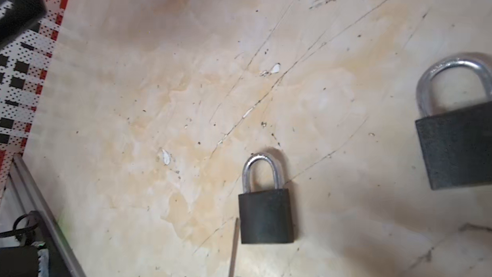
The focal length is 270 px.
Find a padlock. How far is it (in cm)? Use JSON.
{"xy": [477, 141], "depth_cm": 10.1}
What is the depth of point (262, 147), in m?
0.174
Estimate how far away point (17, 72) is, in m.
0.526
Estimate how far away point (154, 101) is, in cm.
26.2
